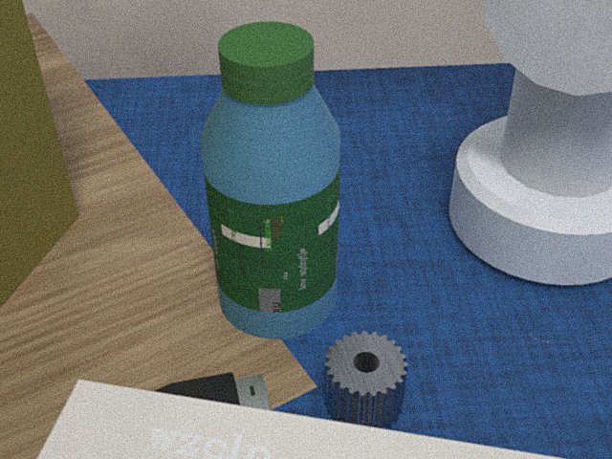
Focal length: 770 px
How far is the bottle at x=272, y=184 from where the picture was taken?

24.5 centimeters.

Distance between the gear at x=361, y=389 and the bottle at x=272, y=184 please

7.3 centimeters.

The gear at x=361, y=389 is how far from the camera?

24.9 centimeters.

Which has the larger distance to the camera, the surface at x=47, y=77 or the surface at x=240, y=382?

The surface at x=47, y=77.

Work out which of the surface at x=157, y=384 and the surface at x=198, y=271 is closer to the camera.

The surface at x=157, y=384.

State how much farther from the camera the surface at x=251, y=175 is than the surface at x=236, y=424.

4.6 centimeters.

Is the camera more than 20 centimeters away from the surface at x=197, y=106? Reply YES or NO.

YES.

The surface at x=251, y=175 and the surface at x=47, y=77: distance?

25.2 centimeters.

